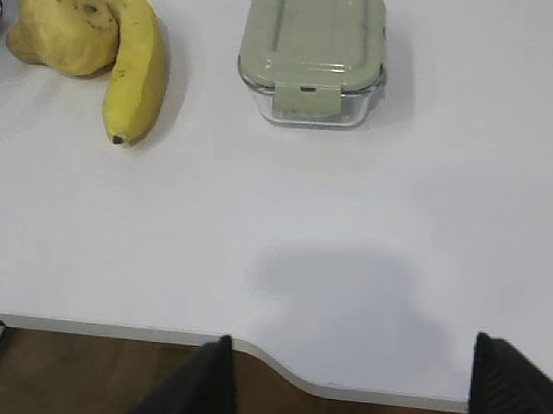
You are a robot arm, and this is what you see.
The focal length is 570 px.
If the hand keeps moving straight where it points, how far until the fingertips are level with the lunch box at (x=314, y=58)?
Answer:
308 millimetres
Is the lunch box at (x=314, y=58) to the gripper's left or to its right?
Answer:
left
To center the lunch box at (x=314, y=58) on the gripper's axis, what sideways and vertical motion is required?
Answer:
left by 19 millimetres / up by 36 millimetres
